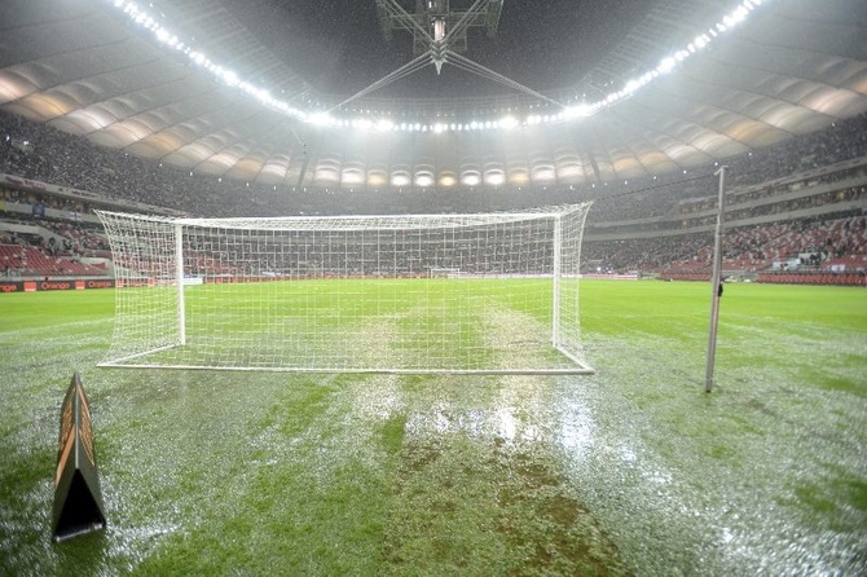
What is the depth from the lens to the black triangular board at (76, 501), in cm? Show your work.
Edge pixels: (78, 470), (78, 535)
True span across the line of sight: about 32.1 cm
Apparent span = 535 - 470 = 65 px
Focal length: about 400 px
Distance from the camera = focal length * true span / apparent span = 400 * 32.1 / 65 = 197.5 cm
